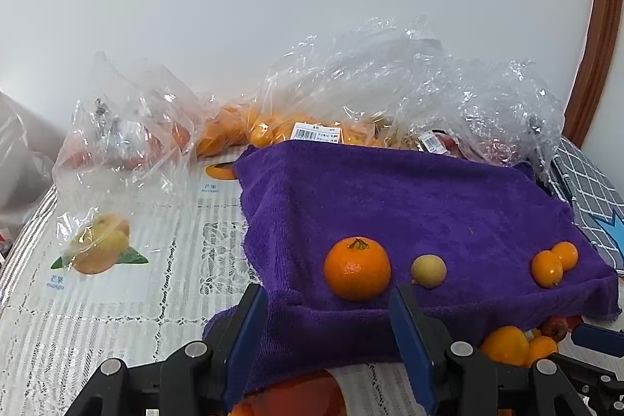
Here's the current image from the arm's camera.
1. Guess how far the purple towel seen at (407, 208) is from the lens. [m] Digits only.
0.294
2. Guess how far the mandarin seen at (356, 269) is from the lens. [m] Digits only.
0.177
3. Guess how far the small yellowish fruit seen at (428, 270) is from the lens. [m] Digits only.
0.204
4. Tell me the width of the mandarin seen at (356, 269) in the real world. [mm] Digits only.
43
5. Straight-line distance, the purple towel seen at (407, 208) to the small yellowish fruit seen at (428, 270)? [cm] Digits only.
10.1
